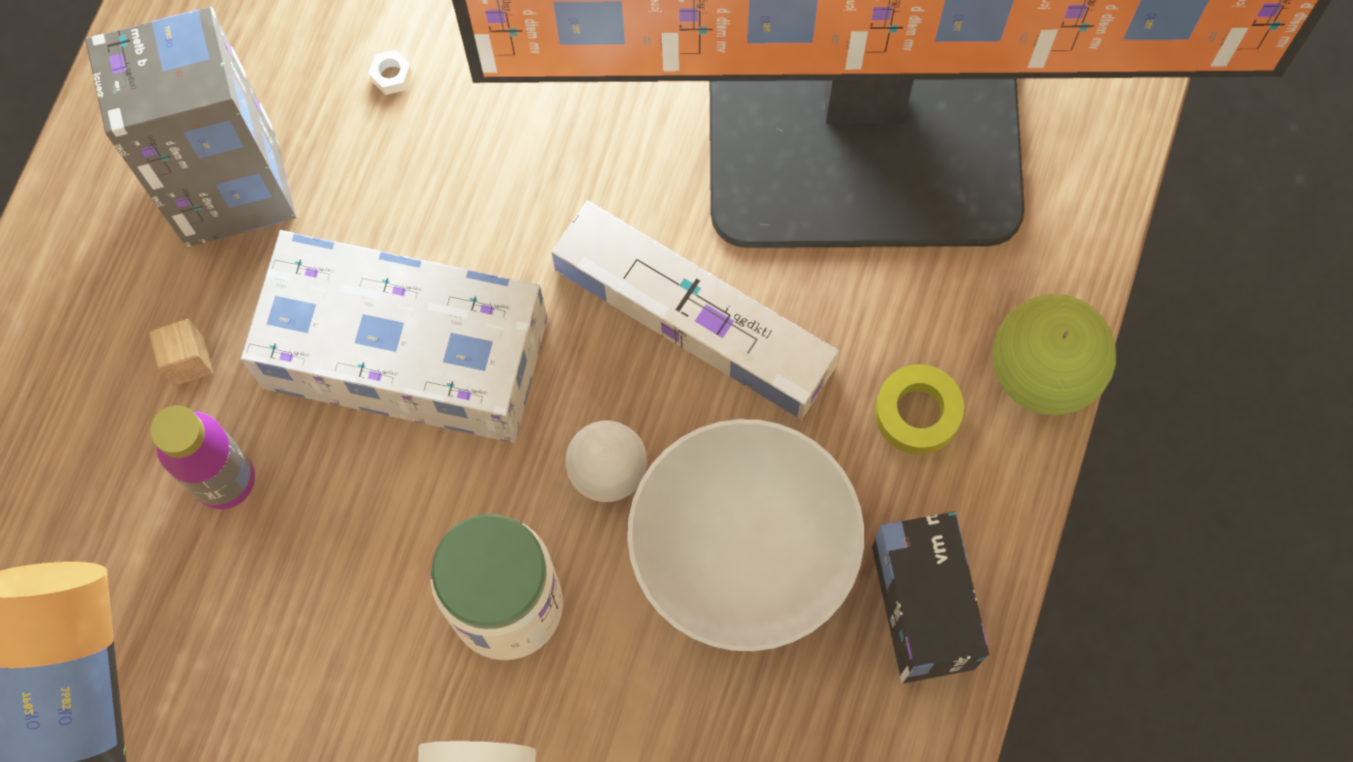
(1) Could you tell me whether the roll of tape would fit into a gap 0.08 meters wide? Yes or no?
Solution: yes
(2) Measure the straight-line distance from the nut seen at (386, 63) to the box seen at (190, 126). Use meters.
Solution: 0.23
